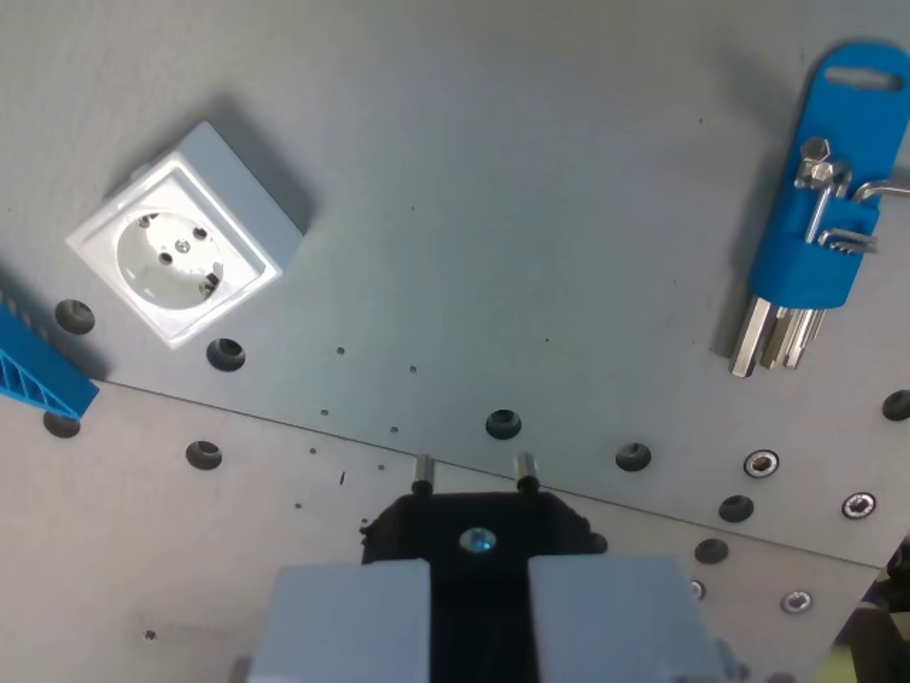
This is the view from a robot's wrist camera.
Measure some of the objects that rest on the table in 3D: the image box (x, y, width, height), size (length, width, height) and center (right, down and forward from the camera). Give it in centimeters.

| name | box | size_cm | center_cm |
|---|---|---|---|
| white power socket | [67, 122, 236, 227] | [6.1, 6.0, 5.1] | [-10.7, -4.5, 36.1] |

